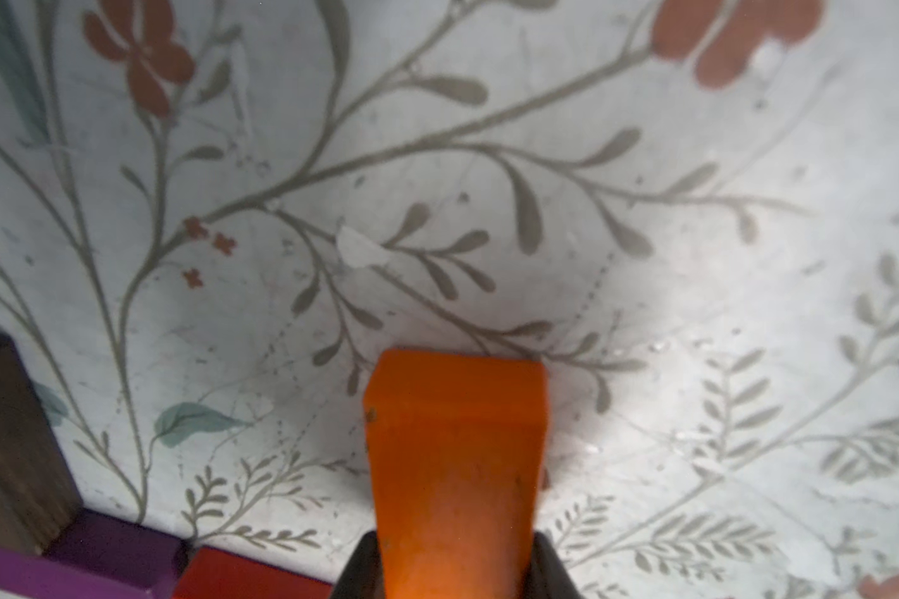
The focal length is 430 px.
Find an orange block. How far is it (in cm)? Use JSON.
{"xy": [457, 414], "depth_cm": 6.7}
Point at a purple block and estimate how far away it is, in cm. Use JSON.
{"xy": [107, 572], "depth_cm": 11.5}
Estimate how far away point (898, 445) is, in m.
0.07
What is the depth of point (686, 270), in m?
0.06
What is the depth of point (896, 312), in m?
0.06
